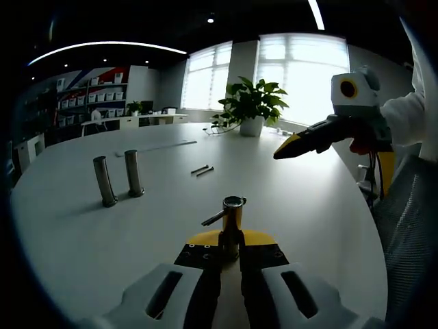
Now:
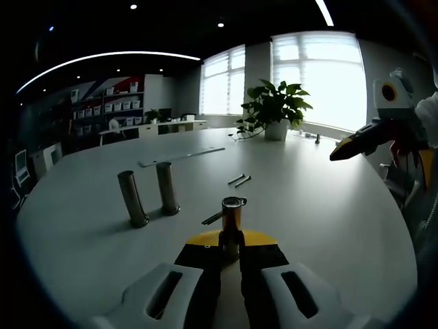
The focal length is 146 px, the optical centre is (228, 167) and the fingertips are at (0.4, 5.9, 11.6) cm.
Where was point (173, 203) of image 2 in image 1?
[138, 186]
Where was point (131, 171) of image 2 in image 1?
[104, 156]
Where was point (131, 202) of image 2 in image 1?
[103, 184]
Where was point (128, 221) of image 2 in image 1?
[100, 201]
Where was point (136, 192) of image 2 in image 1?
[107, 175]
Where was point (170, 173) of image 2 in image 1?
[135, 159]
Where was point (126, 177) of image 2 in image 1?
[100, 162]
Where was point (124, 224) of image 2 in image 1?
[97, 204]
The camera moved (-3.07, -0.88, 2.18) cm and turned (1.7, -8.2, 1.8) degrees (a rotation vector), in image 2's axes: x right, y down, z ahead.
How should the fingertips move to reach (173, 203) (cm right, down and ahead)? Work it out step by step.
Match in image 1: (138, 186)
Lens distortion: too large to triangulate
Estimated depth ≈ 16.9 cm
Right of the camera ≈ -6.8 cm
Down from the camera ≈ 4.5 cm
Offset = (right, down, depth) − fingertips = (-6.8, 4.5, 16.9) − (0.4, 5.9, 11.6) = (-7.2, -1.4, 5.3) cm
Between the fingers? no
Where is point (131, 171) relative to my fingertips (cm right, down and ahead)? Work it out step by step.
Match in image 1: (104, 156)
Lens distortion: too large to triangulate
Estimated depth ≈ 13.2 cm
Right of the camera ≈ -10.4 cm
Down from the camera ≈ 0.5 cm
Offset = (right, down, depth) − fingertips = (-10.4, 0.5, 13.2) − (0.4, 5.9, 11.6) = (-10.8, -5.4, 1.6) cm
Between the fingers? no
